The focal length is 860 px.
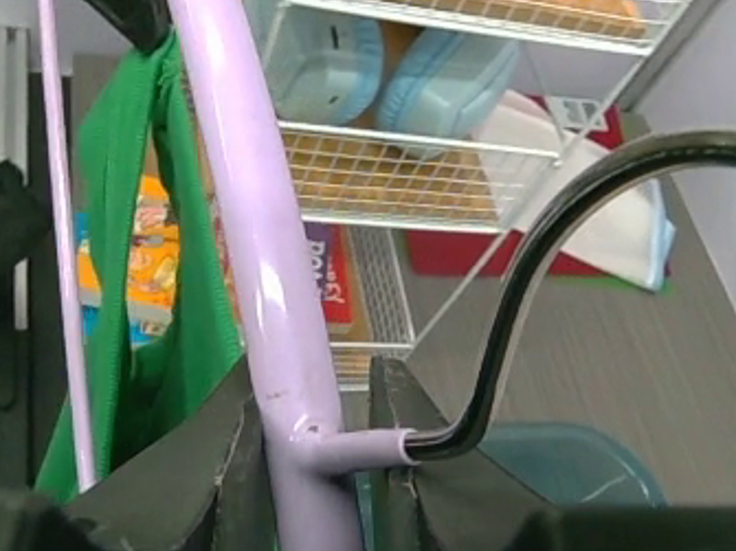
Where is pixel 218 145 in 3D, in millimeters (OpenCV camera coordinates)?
(-21, -19, 122)

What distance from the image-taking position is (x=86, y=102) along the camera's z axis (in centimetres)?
82.0

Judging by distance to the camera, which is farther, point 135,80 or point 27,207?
point 27,207

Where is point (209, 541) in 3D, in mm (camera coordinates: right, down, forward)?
(-12, 20, 66)

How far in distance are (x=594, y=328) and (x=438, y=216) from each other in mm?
384

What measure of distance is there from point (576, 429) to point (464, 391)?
0.113 metres

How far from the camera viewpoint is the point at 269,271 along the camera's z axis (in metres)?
0.115

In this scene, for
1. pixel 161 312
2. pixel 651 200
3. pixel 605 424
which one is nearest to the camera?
pixel 161 312

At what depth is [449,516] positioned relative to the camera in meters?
0.075

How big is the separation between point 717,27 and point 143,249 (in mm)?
697

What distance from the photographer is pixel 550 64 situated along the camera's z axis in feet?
3.262

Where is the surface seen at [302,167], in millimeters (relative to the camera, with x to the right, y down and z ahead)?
(-39, -63, 501)

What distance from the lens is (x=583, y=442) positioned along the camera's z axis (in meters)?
0.693

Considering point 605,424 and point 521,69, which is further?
point 521,69

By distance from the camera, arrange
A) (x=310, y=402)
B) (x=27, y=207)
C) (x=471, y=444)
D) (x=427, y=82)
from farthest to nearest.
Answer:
(x=27, y=207), (x=427, y=82), (x=310, y=402), (x=471, y=444)

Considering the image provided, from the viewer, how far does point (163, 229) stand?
0.681 meters

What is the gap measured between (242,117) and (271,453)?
0.048 metres

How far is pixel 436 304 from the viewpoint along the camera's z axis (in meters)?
0.816

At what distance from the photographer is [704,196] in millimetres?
995

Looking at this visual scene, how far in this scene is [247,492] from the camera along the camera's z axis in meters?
0.088

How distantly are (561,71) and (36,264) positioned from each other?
24.68 inches

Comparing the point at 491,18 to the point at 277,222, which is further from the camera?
the point at 491,18

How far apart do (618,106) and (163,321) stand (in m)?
0.674
